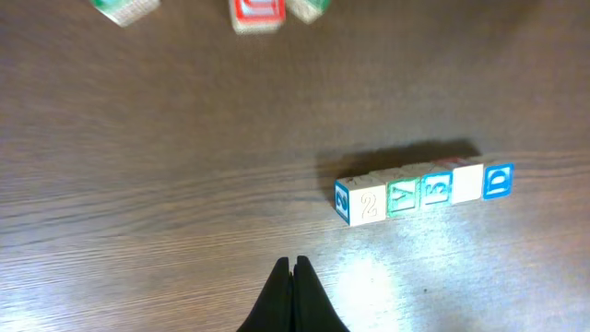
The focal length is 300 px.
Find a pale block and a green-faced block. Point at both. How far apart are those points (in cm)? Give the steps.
Pale block: at (361, 196), depth ≈ 22.4 cm
Green-faced block: at (402, 188), depth ≈ 23.0 cm
Offset in the image plane ≈ 3.3 cm
Depth offset = 23.0 - 22.4 = 0.6 cm
Total distance = sqrt(offset in the image plane^2 + depth offset^2) = sqrt(3.3^2 + 0.6^2) = 3.4 cm
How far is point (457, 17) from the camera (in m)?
0.24
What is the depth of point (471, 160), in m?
0.27
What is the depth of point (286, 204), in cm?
24.4
